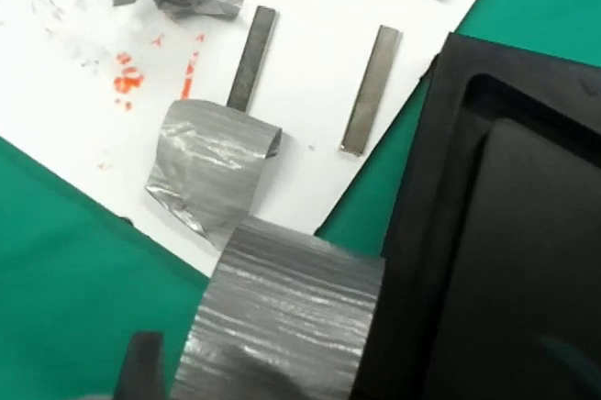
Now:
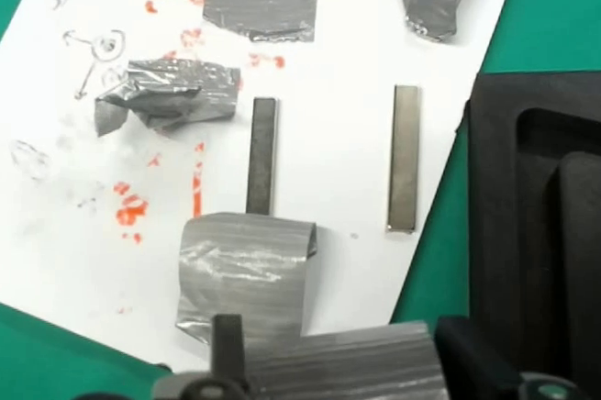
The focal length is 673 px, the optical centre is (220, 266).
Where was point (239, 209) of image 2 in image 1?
[220, 101]
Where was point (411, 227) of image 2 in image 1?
[360, 152]
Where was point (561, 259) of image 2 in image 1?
[468, 204]
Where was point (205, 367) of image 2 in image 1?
[162, 228]
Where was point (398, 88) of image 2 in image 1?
[383, 28]
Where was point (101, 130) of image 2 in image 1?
[117, 1]
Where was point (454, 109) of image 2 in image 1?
[424, 59]
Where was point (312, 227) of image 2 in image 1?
[278, 132]
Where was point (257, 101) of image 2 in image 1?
[259, 9]
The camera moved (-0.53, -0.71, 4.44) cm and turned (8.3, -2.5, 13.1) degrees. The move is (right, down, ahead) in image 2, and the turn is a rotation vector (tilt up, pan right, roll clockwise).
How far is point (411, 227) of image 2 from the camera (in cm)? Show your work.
In image 1: (360, 152)
Lens distortion: small
With the camera's turn undone = (360, 152) rotated by (-8.3, 2.5, -13.1) degrees = (370, 217)
Shift in x = 370 - 411 = -41 px
Pixels from centre = 370 - 220 = 150 px
Depth = (focal length * move right - pixels from centre * move ahead) / shift = (673 * (-0.53) - 150 * 4.44) / (-41) = (-356.69 - 666) / (-41) = -1022.69 / (-41) = 24.9 cm
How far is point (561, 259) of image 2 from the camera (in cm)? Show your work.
In image 1: (468, 204)
Lens distortion: small
With the camera's turn undone = (468, 204) rotated by (-8.3, 2.5, -13.1) degrees = (490, 242)
Shift in x = 490 - 561 = -71 px
Pixels from centre = 490 - 220 = 270 px
Depth = (focal length * move right - pixels from centre * move ahead) / shift = (673 * (-0.53) - 270 * 4.44) / (-71) = (-356.69 - 1198.8) / (-71) = -1555.49 / (-71) = 21.9 cm
